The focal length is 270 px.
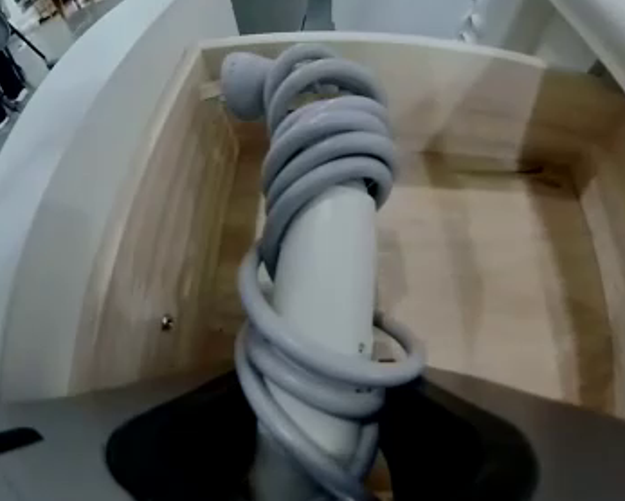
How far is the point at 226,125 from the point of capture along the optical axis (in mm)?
159

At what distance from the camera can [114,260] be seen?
0.08 meters

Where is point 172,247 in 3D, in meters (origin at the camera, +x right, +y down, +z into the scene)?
(-0.064, -0.001, 0.117)

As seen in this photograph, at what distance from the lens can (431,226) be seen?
0.501 ft

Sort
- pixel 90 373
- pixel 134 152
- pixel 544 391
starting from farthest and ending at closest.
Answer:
pixel 544 391 > pixel 134 152 > pixel 90 373

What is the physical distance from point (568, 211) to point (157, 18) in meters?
0.27

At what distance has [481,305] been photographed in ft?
0.45

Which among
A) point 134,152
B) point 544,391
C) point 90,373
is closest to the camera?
point 90,373

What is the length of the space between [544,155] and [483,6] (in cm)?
16.3

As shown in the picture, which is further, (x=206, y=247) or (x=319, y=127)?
(x=206, y=247)

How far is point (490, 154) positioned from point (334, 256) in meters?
0.15

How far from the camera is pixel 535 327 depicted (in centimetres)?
13.0

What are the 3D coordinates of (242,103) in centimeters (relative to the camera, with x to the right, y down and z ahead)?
(-2.8, -5.7, 9.6)

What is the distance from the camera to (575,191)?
15.0 centimetres

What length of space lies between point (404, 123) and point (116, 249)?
15.4 cm

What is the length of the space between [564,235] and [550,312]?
56mm

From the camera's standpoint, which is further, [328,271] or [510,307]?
[510,307]

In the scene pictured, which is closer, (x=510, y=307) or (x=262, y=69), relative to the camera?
(x=262, y=69)

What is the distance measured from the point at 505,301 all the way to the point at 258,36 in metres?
0.19

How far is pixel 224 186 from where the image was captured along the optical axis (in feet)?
0.54

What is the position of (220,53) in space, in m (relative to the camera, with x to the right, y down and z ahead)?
(-0.047, -0.098, 0.113)

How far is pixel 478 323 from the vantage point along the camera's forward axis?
0.13 m

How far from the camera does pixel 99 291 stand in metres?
0.08
